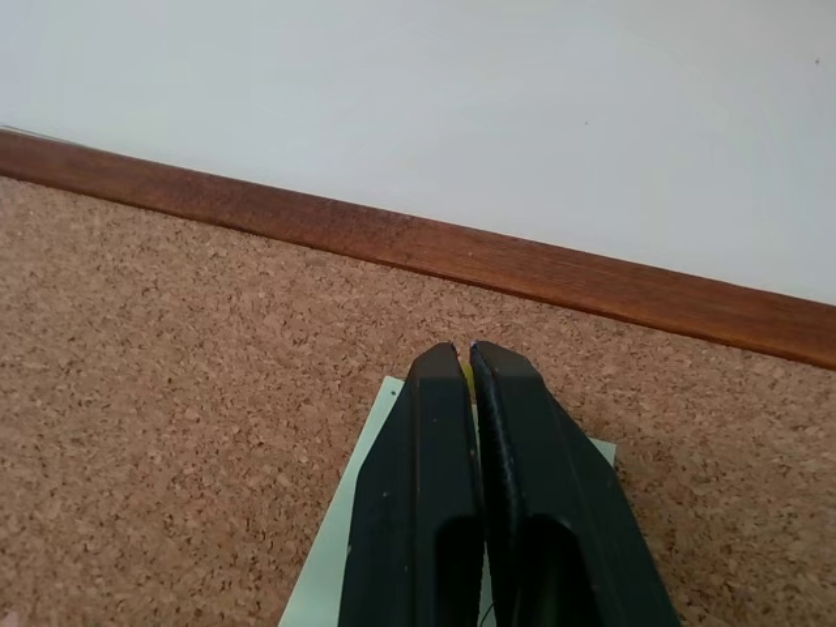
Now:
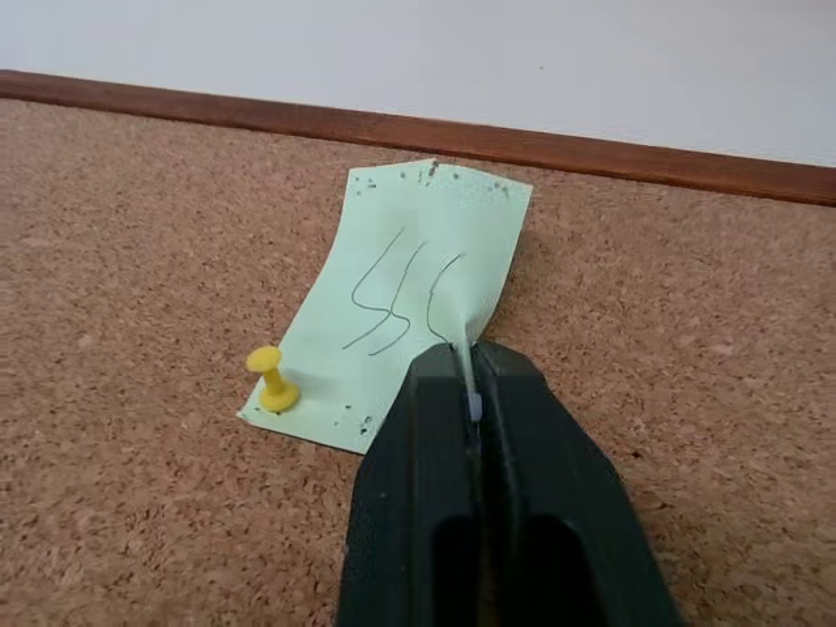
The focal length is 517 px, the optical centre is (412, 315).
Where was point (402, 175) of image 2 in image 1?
hidden
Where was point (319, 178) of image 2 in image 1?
[324, 326]
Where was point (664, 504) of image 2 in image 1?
out of view
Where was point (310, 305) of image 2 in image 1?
[306, 575]
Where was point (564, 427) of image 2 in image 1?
on the gripper
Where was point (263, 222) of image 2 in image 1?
[249, 407]
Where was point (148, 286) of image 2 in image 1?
[95, 522]
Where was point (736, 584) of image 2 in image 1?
out of view
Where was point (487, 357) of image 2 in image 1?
on the gripper
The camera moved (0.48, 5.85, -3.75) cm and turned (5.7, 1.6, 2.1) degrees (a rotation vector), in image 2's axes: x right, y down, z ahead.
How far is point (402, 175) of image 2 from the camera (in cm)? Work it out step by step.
In image 1: hidden, so can't triangulate
Depth by eye: about 12.8 cm
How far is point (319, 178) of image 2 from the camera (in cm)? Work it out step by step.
In image 1: (324, 326)
Lens distortion: small
Without the rotation = (324, 326) rotated by (-5.7, -1.6, -2.1) degrees = (310, 381)
Shift in y = 381 - 178 = 203 px
Pixels from centre = 381 - 315 = 66 px
Depth = (focal length * move down - pixels from centre * move ahead) / shift = (517 * 5.85 - 66 * (-3.75)) / 203 = (3024.45 - (-247.5)) / 203 = 3271.95 / 203 = 16.1 cm
